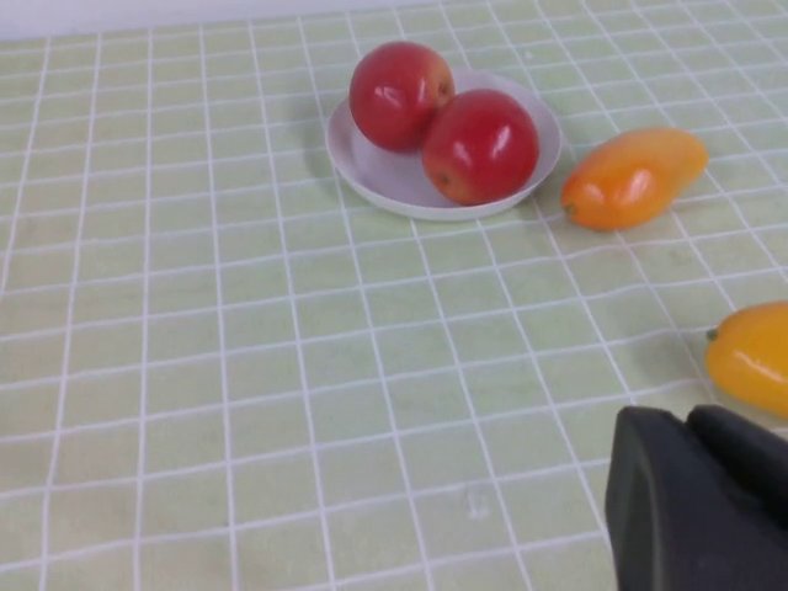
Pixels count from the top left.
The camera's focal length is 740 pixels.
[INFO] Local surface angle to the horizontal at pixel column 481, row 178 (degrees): 80°
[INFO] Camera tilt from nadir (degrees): 42°
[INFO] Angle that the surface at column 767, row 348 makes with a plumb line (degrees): 61°
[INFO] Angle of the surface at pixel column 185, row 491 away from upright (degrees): 90°
